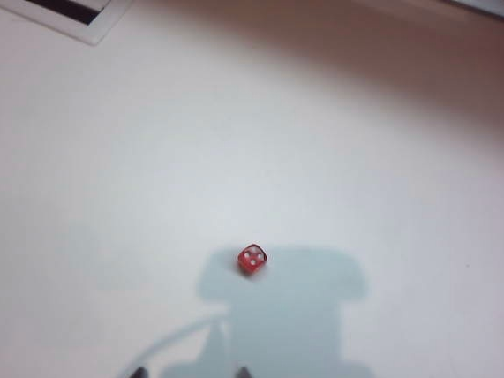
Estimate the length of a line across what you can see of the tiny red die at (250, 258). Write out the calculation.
True size ~ 1.4 cm
Edge pixels: (242, 250), (260, 269)
Size in pixels = sqrt((260 - 242)**2 + (269 - 250)**2) = 26 px
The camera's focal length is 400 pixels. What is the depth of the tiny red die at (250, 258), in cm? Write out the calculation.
Depth = focal length * true size / size in pixels = 400 * 1.4 / 26 = 21.5 cm
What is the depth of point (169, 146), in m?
0.250
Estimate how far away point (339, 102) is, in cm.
26.4
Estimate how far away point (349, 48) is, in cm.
28.3
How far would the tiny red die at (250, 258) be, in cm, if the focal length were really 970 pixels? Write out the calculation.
Depth = focal length * true size / size in pixels = 970 * 1.4 / 26 = 52.2 cm
